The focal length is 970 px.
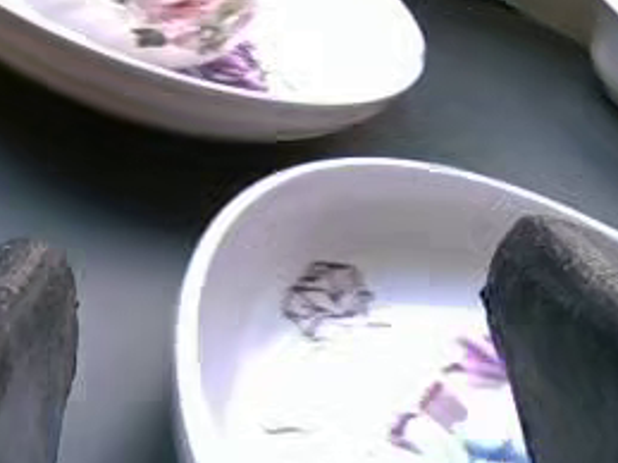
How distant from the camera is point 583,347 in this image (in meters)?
0.082

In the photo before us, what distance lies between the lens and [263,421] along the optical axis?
21.5 cm

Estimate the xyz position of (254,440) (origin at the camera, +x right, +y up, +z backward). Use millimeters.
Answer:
(-12, -45, -209)

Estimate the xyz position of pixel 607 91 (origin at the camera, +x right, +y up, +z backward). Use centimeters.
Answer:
(16.9, 8.0, -57.4)

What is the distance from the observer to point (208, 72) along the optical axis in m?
0.329

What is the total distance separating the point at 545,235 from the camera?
9.8cm

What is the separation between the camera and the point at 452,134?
1.410 ft

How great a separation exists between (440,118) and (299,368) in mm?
228

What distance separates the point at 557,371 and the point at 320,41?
0.303 metres

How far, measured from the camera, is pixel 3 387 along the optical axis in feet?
0.226

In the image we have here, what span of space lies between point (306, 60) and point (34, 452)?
0.301 m

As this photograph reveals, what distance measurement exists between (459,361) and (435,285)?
0.026 m

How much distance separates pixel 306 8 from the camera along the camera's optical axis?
0.391 meters

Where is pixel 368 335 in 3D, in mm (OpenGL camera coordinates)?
(15, -28, -263)

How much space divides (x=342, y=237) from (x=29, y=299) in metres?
0.194

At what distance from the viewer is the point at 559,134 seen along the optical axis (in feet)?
1.631

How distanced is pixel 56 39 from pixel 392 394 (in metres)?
0.135

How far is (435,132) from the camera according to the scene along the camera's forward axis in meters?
0.420
